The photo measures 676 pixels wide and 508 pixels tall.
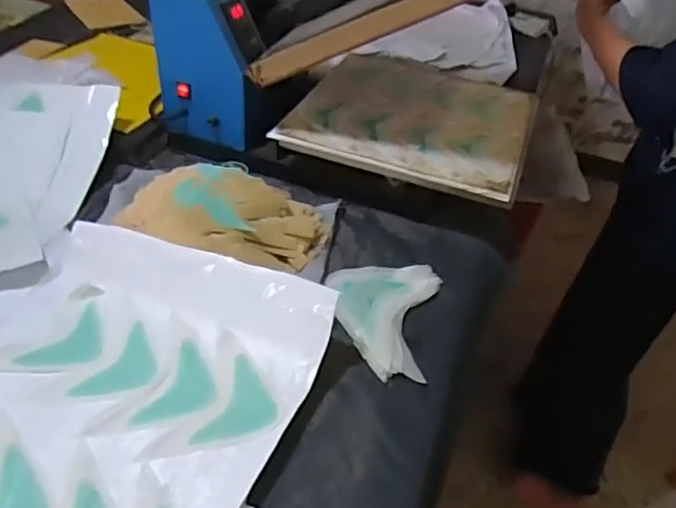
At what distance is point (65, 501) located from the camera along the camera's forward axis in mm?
578

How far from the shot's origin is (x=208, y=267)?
734 millimetres

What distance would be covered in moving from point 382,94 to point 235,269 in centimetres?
48.1

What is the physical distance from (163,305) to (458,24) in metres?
1.187

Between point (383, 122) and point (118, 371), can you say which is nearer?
point (118, 371)

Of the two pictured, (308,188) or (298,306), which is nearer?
(298,306)

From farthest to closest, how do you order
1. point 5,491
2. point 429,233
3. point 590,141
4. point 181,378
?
1. point 590,141
2. point 429,233
3. point 181,378
4. point 5,491

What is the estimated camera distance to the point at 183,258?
74.7 centimetres

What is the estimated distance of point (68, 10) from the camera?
1.488 metres

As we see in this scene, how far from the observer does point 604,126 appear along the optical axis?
2527 mm

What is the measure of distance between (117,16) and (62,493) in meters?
1.296

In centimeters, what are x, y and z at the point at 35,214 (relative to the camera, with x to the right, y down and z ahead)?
(-45.7, -5.9, 87.6)

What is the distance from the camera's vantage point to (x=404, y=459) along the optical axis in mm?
642

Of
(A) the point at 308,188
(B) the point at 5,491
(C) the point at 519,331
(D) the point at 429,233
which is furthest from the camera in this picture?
(C) the point at 519,331

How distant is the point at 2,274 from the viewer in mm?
758

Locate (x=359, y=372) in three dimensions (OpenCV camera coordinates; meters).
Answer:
(0.028, 0.150, 0.738)

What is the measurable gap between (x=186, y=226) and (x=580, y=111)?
7.413ft

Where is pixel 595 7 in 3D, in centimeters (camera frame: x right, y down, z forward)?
(44.7, -42.7, 100.5)

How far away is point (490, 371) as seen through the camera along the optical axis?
6.689ft

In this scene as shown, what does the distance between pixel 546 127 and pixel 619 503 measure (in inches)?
39.12

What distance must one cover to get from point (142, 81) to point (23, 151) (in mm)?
296

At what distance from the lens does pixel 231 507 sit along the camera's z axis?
57.5 centimetres
